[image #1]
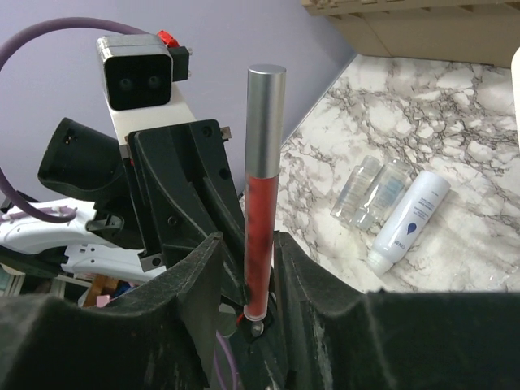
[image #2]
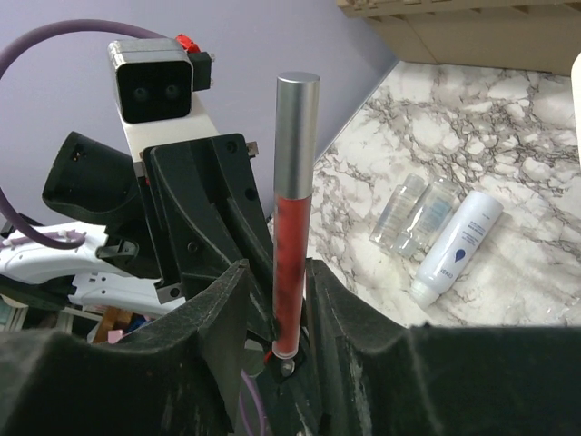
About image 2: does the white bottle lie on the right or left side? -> right
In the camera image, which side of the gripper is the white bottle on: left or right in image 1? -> right
